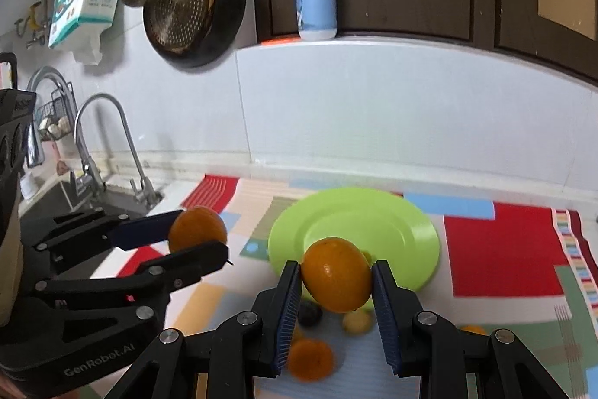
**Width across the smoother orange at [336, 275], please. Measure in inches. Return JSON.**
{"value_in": 1.2}

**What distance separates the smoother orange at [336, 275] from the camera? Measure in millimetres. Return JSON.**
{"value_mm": 108}

